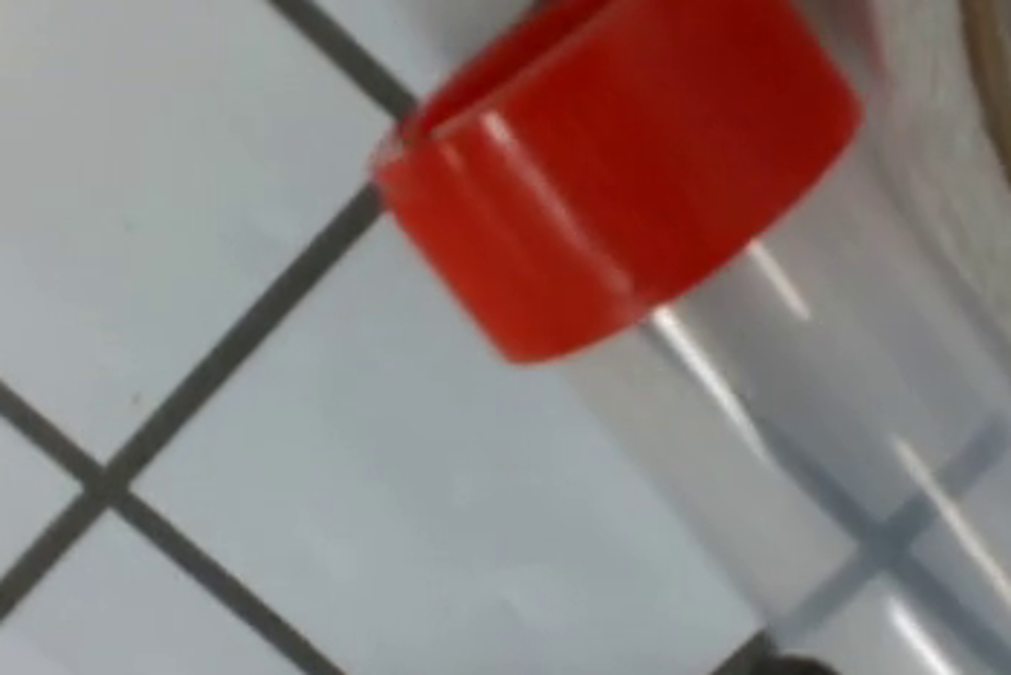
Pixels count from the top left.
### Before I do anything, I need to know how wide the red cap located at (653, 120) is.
Looks like 0.028 m.

